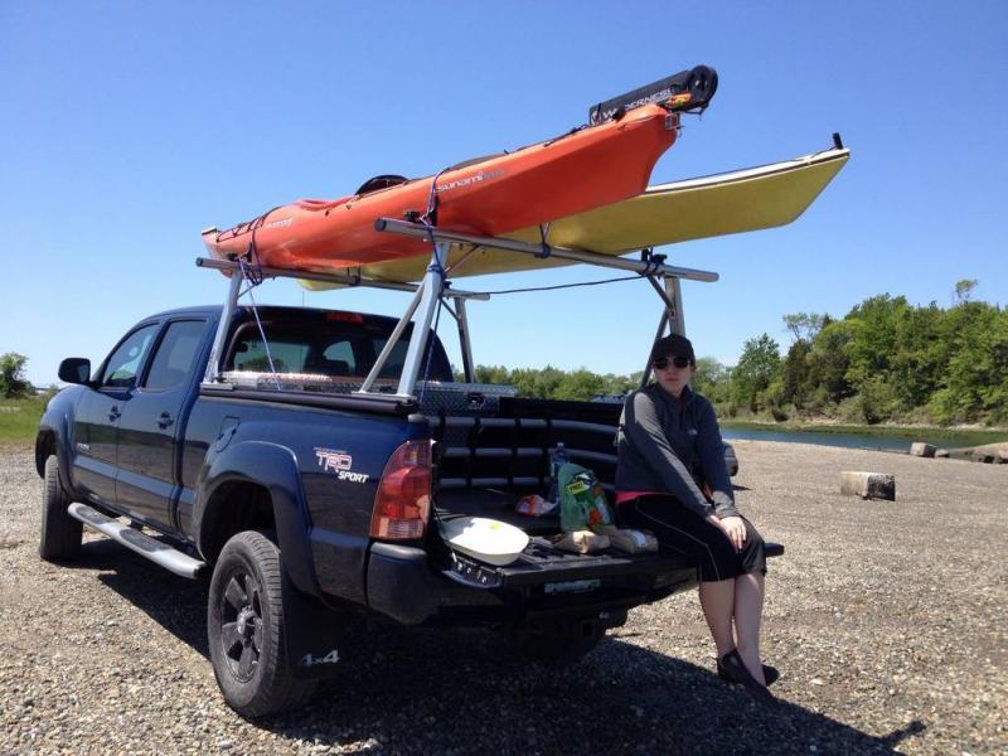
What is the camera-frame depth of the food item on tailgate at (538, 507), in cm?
410.2
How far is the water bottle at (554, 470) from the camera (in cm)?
441.8
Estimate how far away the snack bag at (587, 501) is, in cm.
378.1
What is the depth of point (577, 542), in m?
3.451
